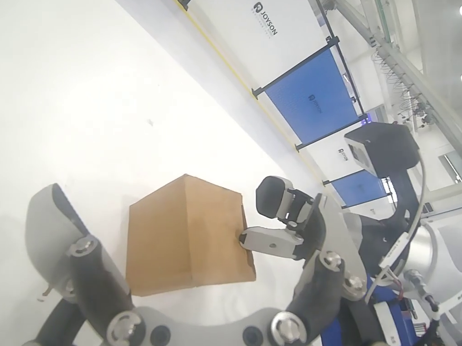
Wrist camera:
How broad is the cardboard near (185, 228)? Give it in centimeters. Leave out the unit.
10.8
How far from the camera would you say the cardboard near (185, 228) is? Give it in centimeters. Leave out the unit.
15.5
